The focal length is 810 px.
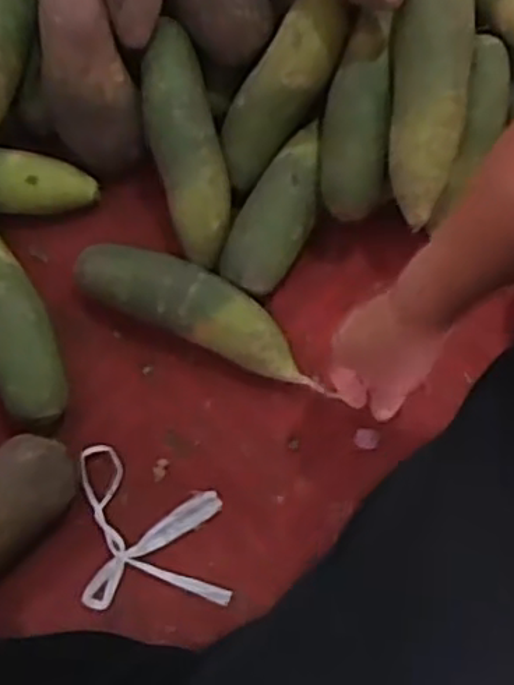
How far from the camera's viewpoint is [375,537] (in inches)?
11.20

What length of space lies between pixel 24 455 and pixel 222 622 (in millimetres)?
194

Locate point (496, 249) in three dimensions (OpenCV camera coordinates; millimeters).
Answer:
(123, -48, 413)

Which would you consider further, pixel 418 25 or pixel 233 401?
pixel 233 401

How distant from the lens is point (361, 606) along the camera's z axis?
0.857ft

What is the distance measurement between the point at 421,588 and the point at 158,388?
0.44 m

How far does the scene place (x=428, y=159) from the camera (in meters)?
0.62

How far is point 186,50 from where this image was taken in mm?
676

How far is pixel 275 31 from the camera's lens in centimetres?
67.3

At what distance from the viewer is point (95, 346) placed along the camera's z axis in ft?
2.27

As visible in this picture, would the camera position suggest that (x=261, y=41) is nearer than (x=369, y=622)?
No

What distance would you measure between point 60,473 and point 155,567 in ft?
0.34

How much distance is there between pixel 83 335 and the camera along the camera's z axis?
0.69 metres

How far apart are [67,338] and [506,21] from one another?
44.5 centimetres

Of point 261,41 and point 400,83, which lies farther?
point 261,41

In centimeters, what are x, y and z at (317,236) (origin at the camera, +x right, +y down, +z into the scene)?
(5.2, -9.1, 69.0)

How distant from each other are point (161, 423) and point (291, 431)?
0.354 feet

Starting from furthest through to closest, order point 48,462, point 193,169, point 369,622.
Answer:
point 193,169 → point 48,462 → point 369,622

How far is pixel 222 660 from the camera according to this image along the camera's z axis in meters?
0.26

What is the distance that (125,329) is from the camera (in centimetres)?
70.5

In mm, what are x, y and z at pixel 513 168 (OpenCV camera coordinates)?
(115, -79, 362)

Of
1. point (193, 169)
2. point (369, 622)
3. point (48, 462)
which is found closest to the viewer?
point (369, 622)

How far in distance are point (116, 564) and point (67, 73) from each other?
39.4 cm
